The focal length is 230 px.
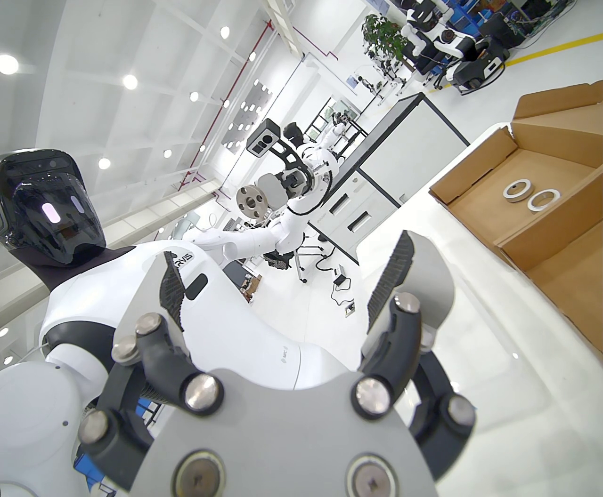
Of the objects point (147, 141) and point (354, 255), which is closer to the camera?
point (354, 255)

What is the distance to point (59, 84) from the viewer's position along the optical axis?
2.56 m

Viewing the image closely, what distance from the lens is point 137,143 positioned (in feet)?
13.66

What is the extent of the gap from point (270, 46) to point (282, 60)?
1.299 feet

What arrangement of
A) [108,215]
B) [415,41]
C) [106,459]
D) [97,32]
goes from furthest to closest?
1. [108,215]
2. [97,32]
3. [415,41]
4. [106,459]

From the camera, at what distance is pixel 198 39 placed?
3.78 meters

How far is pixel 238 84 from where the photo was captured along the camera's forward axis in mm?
5376

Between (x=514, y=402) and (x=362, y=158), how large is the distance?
3.077ft

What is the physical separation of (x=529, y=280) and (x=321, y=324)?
2.13m

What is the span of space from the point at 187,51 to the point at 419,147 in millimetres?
4643

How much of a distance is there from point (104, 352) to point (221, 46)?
5.58 m

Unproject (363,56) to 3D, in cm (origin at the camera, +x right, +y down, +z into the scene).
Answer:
(152.6, -380.9, 451.0)

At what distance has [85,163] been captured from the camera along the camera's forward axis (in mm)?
3544

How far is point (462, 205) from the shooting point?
542 mm

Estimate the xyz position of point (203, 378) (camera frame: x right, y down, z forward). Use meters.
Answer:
(-0.023, 0.038, 0.061)

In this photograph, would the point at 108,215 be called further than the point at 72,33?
Yes

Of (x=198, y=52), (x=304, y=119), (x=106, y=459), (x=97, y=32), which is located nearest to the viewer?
(x=106, y=459)

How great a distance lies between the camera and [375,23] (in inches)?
131.88

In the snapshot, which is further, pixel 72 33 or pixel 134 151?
pixel 134 151

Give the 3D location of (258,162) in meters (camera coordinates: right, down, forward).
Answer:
(-0.810, -1.907, 5.613)

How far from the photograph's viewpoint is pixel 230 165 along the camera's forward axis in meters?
5.99

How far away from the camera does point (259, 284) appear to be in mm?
5005

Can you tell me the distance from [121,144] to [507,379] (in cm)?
521.8
